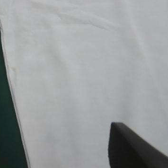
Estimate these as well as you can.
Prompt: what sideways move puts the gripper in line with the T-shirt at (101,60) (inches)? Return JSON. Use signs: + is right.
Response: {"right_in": 2.3}

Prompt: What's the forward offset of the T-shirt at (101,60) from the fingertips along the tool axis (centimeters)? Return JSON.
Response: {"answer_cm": 16.1}

